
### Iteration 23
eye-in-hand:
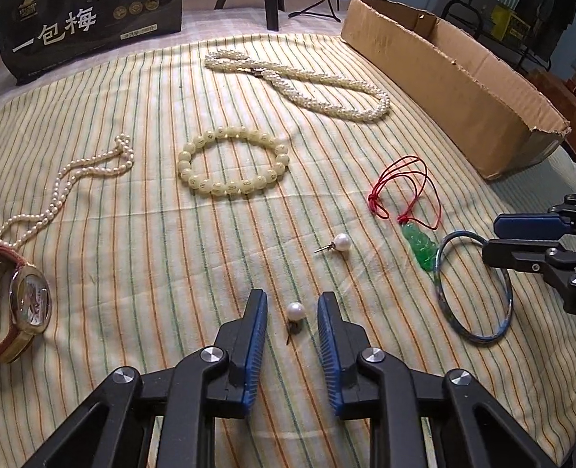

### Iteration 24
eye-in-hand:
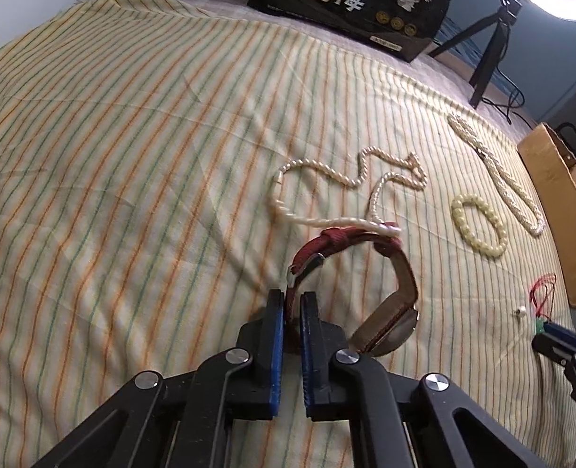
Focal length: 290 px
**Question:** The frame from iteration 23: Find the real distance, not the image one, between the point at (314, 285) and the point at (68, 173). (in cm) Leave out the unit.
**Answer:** 16.7

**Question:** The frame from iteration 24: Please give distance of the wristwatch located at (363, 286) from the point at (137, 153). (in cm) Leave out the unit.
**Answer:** 13.5

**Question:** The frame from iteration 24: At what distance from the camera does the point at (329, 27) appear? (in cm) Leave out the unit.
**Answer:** 28.6

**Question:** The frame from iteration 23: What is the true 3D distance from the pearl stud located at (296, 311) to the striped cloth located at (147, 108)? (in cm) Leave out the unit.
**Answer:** 18.0

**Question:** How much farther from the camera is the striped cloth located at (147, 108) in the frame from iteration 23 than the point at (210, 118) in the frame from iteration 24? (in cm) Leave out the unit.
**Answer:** 3.0

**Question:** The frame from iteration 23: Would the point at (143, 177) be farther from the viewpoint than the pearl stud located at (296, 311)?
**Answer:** yes

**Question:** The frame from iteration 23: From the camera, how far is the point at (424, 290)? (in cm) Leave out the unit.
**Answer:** 14.1

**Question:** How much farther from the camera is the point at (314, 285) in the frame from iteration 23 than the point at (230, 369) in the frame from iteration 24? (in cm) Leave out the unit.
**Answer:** 6.6

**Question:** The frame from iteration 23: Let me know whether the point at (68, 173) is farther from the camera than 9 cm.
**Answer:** yes

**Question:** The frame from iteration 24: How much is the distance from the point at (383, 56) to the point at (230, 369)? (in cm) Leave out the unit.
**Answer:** 36.3

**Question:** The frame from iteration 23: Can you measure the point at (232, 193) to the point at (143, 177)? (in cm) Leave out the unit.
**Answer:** 5.5

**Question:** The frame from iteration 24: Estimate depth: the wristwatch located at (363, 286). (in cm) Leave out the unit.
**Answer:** 14.2

